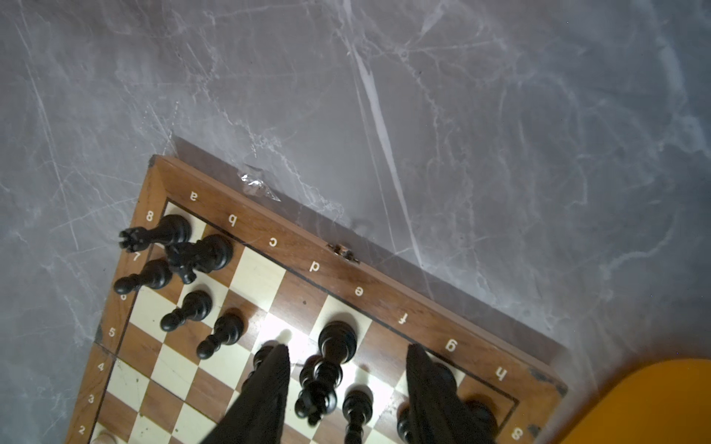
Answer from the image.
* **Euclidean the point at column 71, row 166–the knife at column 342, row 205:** Not in this picture
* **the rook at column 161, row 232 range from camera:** 13 cm
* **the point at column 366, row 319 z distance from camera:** 13 cm
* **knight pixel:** column 204, row 252
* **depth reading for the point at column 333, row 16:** 13 cm
